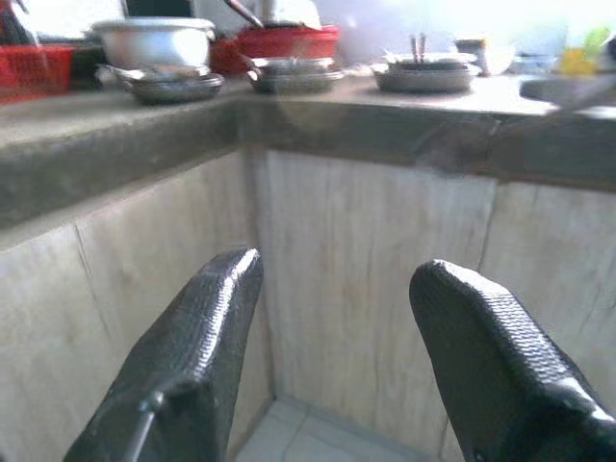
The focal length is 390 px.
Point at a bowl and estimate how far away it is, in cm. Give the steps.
Location: (187, 48)
Opposite edges: (103, 43), (209, 43)
Span in pixels = 209 - 103 = 106 px
Real span ≈ 20.8 cm
Distance from the camera = focal length * real span / span in pixels = 390 * 20.8 / 106 = 76.5 cm
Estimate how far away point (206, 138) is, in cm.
61.6
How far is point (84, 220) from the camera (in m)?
0.46
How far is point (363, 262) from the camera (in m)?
0.72
